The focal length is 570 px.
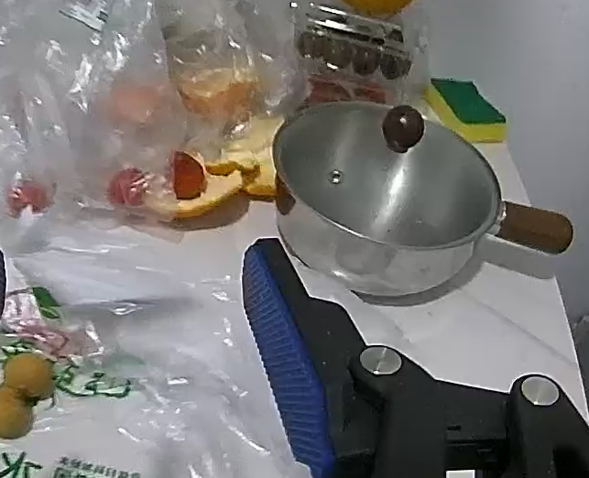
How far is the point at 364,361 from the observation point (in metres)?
0.090

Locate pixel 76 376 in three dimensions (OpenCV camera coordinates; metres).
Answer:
(-0.115, 0.081, 0.294)

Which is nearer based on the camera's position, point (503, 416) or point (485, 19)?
point (503, 416)

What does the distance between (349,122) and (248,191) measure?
0.096 m

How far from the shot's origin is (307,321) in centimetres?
10.0

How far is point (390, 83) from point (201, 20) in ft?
0.597

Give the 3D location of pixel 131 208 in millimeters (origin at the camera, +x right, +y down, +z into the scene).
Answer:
(-111, -20, 376)

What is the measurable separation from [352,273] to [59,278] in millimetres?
177

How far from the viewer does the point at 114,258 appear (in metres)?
0.288

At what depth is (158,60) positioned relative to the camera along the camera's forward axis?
35.7cm

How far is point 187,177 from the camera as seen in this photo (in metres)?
0.397

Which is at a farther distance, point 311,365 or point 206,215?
point 206,215

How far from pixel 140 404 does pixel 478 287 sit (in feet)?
0.839

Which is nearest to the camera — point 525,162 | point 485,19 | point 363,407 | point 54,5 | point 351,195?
point 363,407

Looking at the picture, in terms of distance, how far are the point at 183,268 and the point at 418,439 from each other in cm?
31.5

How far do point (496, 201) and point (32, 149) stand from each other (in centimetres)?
31.7

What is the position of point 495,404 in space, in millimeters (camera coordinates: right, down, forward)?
(35, 29, 89)

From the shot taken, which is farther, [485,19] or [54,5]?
[485,19]

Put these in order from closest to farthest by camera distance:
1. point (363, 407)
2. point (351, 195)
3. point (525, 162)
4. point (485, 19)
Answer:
point (363, 407)
point (351, 195)
point (485, 19)
point (525, 162)

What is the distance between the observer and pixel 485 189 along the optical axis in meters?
0.387

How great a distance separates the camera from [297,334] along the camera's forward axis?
0.097 metres

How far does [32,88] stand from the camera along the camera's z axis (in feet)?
1.091

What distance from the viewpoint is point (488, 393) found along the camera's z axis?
0.298ft
